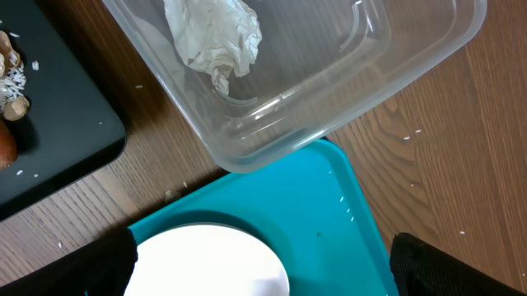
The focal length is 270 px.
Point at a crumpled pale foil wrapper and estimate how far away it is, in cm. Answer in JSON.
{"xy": [216, 37], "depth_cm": 19.0}
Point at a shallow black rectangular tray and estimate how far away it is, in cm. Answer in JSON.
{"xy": [49, 122], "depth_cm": 22.7}
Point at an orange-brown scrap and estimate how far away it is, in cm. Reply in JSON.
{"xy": [3, 146], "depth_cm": 20.7}
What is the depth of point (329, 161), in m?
0.281
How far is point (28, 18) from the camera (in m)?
0.205
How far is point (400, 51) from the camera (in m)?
0.265
